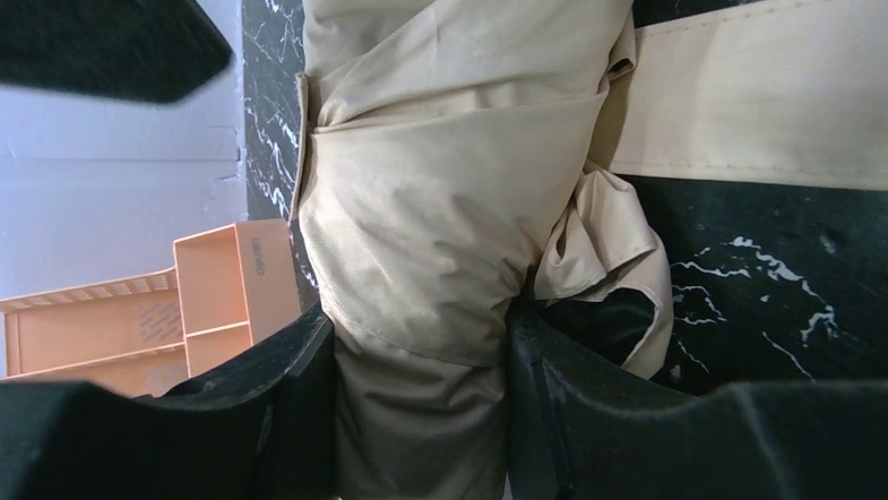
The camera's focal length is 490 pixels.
Left or right: which way must the jaws travel to line up with the long tan strap at column 769, row 96?
right

How far does the camera sit from the long tan strap at column 769, row 96?
3.2 inches

